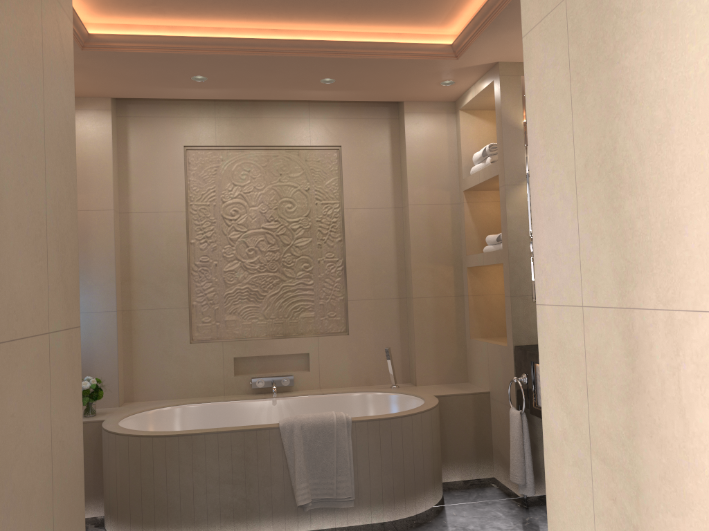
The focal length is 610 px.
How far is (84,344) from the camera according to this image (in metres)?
3.82

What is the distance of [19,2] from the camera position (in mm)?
976

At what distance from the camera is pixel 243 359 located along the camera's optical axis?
4161 millimetres

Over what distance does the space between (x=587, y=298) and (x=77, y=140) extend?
3546 millimetres

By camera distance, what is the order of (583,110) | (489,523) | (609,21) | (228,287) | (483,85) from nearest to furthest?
(609,21) < (583,110) < (489,523) < (483,85) < (228,287)

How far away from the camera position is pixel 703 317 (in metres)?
0.91

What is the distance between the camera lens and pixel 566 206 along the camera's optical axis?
1.29 metres

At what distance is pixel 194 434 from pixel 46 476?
2.09 meters

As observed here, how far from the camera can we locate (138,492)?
9.98 feet

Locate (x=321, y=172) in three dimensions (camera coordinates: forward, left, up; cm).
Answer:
(430, 23, 65)

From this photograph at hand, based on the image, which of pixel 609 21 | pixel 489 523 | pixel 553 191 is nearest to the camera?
pixel 609 21

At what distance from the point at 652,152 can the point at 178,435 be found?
2.64 meters

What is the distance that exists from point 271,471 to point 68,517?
6.68 feet

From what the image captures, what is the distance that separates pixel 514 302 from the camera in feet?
11.5

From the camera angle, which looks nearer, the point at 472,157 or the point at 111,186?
the point at 111,186

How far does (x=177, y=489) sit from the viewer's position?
3.01 m

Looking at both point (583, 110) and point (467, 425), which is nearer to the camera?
point (583, 110)

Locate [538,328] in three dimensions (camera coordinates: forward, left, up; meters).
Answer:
(1.43, -0.43, -0.15)

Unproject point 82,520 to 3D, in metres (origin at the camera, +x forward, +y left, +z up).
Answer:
(1.22, 0.54, -0.51)

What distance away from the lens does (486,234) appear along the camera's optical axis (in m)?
4.22

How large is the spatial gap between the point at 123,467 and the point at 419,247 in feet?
7.44

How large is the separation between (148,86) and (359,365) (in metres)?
2.26

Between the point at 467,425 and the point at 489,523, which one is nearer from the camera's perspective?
the point at 489,523
